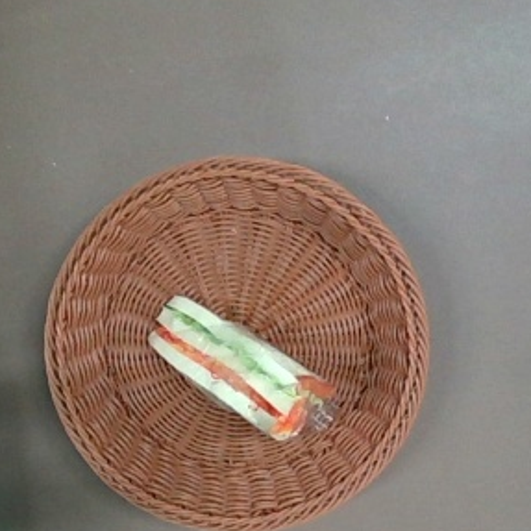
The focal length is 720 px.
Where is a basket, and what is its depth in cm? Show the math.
Location: (102, 407)
Endpoints: (45, 345), (428, 345)
Apparent span = 428 - 45 = 383 px
Physical span ≈ 29.2 cm
Depth = focal length * physical span / apparent span = 720 * 29.2 / 383 = 54.9 cm
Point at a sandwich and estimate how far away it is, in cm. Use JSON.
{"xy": [239, 370], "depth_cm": 50.8}
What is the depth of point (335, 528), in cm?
63.6
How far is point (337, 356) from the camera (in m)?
0.59
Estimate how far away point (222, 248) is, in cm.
57.4
